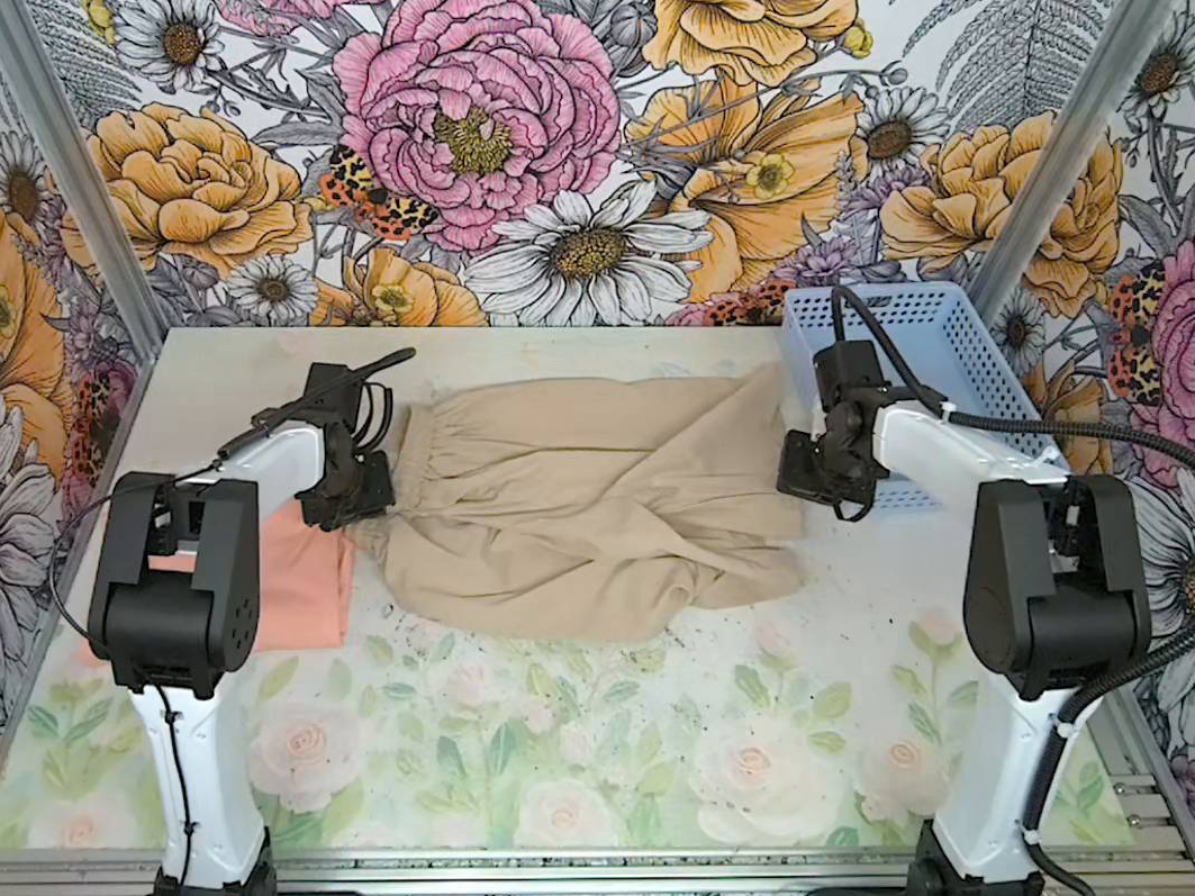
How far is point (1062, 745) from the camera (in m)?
0.573
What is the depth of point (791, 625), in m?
0.953
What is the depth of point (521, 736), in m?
0.873
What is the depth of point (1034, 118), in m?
1.025
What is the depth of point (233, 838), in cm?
64.1
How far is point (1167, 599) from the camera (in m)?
0.899
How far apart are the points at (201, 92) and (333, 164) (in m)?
0.167
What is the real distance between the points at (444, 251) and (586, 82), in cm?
30.6
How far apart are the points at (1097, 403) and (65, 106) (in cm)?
125.6
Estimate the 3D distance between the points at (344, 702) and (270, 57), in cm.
71.1
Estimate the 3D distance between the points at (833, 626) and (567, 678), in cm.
30.8
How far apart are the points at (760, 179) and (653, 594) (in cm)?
54.1
